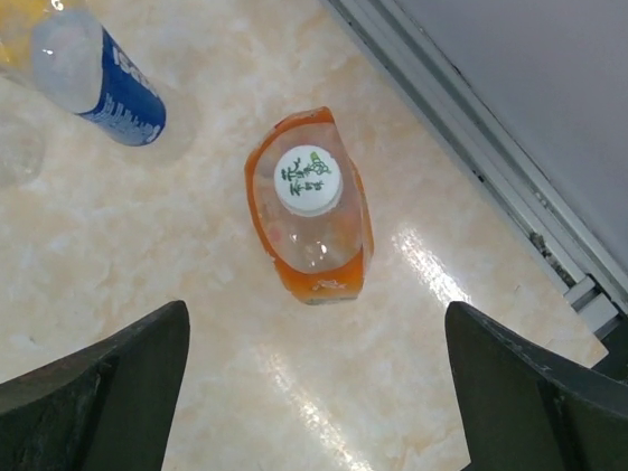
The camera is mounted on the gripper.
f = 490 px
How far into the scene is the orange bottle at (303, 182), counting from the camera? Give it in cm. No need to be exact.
Close to 21 cm.
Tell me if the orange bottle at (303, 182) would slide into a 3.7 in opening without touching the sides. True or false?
True.
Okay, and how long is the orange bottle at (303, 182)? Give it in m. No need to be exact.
Around 0.11 m, longest side.
